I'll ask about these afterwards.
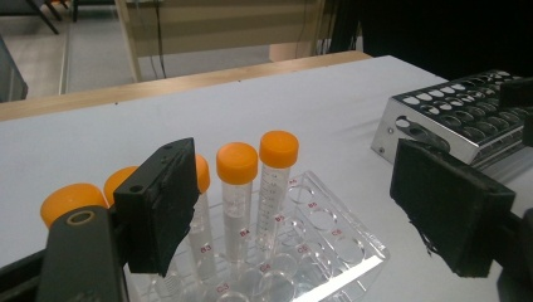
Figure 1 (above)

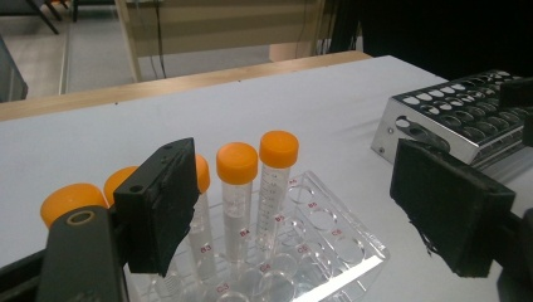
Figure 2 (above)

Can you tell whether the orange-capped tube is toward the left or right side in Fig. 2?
Left
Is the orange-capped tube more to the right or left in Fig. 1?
Left
